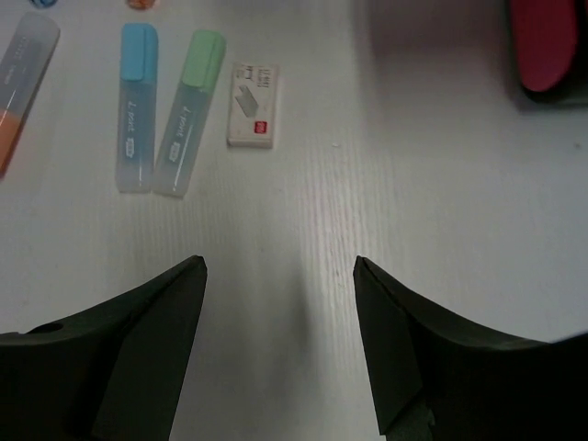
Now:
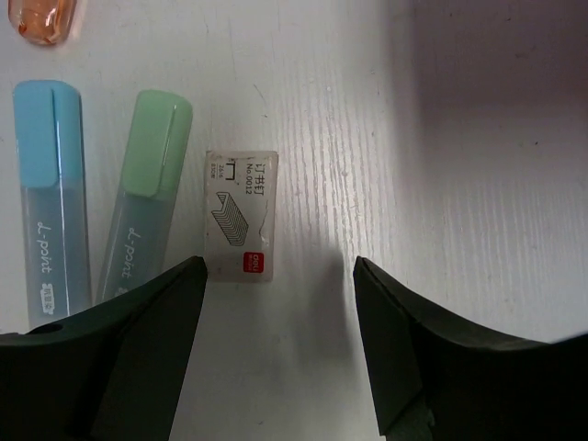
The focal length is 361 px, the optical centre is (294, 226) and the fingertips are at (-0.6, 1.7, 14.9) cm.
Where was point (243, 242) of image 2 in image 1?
[255, 115]
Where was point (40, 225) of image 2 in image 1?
[130, 103]
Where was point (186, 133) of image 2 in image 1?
[221, 55]
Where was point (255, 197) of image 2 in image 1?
[263, 88]
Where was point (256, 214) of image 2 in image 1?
[263, 98]
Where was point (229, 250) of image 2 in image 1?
[245, 120]
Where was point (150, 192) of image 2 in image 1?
[198, 84]
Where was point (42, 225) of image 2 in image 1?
[131, 103]
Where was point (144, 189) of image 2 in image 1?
[195, 83]
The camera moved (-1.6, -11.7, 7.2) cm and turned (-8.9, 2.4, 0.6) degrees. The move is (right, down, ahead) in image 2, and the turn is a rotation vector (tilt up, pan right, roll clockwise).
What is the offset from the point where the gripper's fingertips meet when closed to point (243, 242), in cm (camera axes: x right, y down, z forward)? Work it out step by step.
Match in image 1: (255, 115)
Lens distortion: small
With the camera's turn undone = (255, 115) rotated by (8.9, -2.4, -0.6) degrees = (235, 50)
Disparity in y = 50 − 242 = -192 px
Pixels from centre = 50 − 226 = -176 px
Depth = (focal length × move down − pixels from centre × move ahead) ÷ disparity = (361 × (-11.7) − (-176) × 7.2) ÷ (-192) = (-4223.7 − (-1267.2)) ÷ (-192) = -2956.5 ÷ (-192) = 15.4 cm
Right of the camera = (x − centre x) × depth ÷ focal length = (243 − 294) × 15.4 ÷ 361 = -2.2 cm
Down from the camera = (y − centre y) × depth ÷ focal length = (242 − 226) × 15.4 ÷ 361 = 0.7 cm
From the fingertips = (right, down, depth) − fingertips = (-2.2, 0.7, 15.4) − (-0.6, 1.7, 14.9) = (-1.6, -1.0, 0.5) cm
Would the fingertips close on that exact spot? maybe
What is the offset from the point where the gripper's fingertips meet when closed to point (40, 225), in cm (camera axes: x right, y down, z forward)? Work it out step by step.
Match in image 1: (130, 103)
Lens distortion: small
With the camera's turn undone = (130, 103) rotated by (8.9, -2.4, -0.6) degrees = (97, 35)
Disparity in y = 35 − 225 = -190 px
Pixels from centre = 35 − 226 = -191 px
Depth = (focal length × move down − pixels from centre × move ahead) ÷ disparity = (361 × (-11.7) − (-191) × 7.2) ÷ (-190) = (-4223.7 − (-1375.2)) ÷ (-190) = -2848.5 ÷ (-190) = 15.0 cm
Right of the camera = (x − centre x) × depth ÷ focal length = (40 − 294) × 15.0 ÷ 361 = -10.6 cm
Down from the camera = (y − centre y) × depth ÷ focal length = (225 − 226) × 15.0 ÷ 361 = 0.0 cm
From the fingertips = (right, down, depth) − fingertips = (-10.6, 0.0, 15.0) − (-0.6, 1.7, 14.9) = (-10.0, -1.7, 0.1) cm
Would the fingertips close on that exact spot? no
